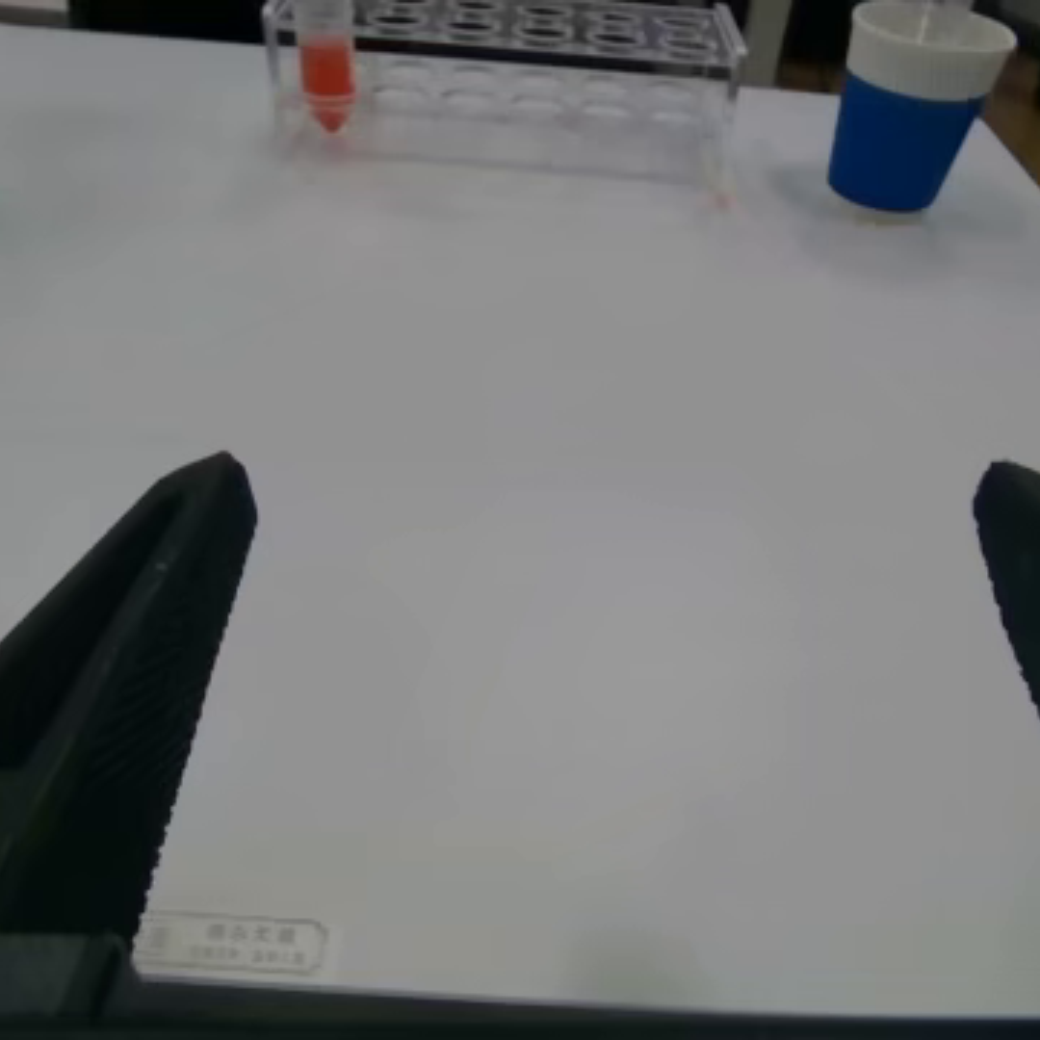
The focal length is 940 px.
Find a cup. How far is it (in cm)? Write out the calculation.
Pixel: (928, 53)
Endpoints: (843, 97), (974, 117)
Apparent span = sqrt((974 - 843)**2 + (117 - 97)**2) = 133 px
True span ~ 6.4 cm
Distance = focal length * true span / apparent span = 940 * 6.4 / 133 = 45.2 cm
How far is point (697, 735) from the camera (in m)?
0.261
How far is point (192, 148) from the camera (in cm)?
50.2
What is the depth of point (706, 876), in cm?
23.1
